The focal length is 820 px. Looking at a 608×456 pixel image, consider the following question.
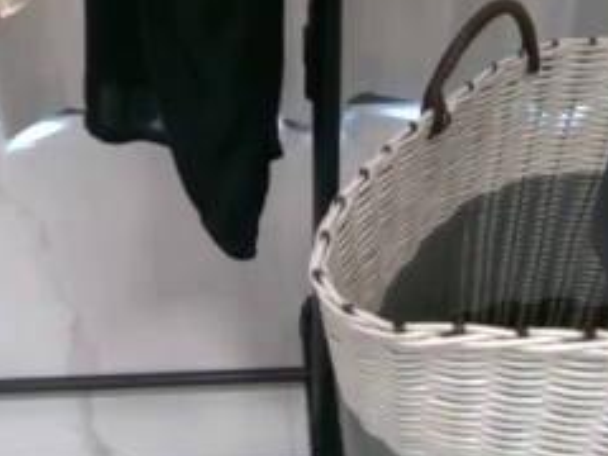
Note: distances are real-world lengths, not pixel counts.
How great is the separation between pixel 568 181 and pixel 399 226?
203mm

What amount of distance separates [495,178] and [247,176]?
0.238 metres

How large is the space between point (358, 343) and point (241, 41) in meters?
0.273

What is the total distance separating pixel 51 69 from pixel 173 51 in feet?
2.484

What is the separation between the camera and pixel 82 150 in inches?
54.00

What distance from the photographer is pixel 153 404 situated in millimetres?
989

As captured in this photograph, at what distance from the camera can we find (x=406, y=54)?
1.395 meters

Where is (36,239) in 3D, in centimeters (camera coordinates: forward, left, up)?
(122.2, 41.2, -1.8)

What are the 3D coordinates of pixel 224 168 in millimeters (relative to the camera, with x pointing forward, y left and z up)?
(712, 72, 52)

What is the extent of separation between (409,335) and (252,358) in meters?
0.598

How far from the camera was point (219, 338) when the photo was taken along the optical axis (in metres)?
1.080

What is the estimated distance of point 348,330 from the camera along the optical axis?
509 millimetres

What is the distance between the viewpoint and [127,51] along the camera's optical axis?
2.357 ft

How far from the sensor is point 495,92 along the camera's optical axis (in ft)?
2.471

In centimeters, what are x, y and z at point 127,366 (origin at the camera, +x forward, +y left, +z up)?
(103.9, 22.8, -17.8)

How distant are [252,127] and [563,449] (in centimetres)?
35.7

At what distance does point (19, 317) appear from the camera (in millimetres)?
1098

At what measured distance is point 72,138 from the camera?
4.552 feet
